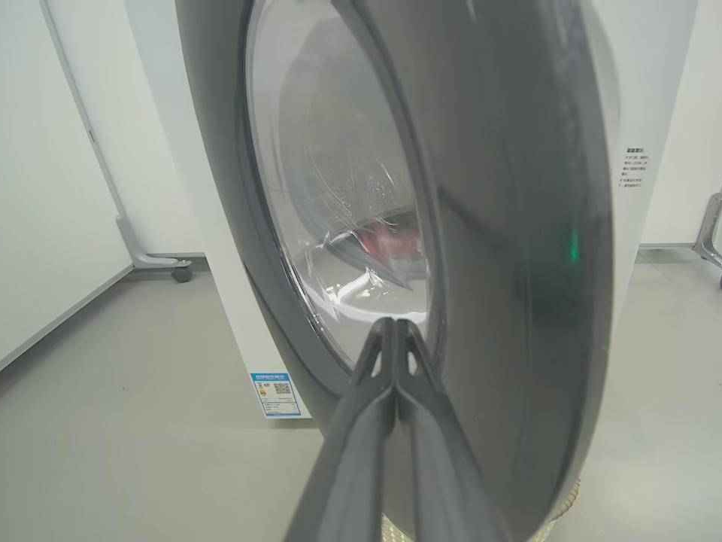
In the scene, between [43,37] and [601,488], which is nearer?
[601,488]

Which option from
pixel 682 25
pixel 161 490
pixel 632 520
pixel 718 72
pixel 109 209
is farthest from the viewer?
pixel 109 209

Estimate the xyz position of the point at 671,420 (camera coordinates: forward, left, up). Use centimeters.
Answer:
(58.3, -54.5, -26.1)

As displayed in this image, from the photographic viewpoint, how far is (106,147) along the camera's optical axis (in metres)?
1.091

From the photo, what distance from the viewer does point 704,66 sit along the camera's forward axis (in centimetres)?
80.2

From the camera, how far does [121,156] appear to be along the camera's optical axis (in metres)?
1.103

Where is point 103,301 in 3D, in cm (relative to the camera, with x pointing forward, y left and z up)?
(118.3, 79.6, -9.6)

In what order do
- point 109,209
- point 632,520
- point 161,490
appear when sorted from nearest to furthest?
point 632,520 < point 161,490 < point 109,209

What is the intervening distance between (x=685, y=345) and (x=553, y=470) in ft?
3.043

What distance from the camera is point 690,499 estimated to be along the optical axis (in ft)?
1.517

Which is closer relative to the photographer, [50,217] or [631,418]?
[631,418]

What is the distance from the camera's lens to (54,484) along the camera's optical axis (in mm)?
604

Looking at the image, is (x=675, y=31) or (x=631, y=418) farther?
(x=631, y=418)

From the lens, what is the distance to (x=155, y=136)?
1068 mm

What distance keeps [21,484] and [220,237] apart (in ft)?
1.847

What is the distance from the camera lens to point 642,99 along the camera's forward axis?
1.195 ft

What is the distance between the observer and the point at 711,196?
0.947 meters

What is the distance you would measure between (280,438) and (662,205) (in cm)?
115.4

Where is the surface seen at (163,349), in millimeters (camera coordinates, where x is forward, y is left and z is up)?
(925, 481, -194)

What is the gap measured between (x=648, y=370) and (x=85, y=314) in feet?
4.770

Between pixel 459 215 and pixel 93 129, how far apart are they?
1285 millimetres

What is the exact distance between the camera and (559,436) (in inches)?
3.95

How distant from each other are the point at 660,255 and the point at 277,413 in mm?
1256
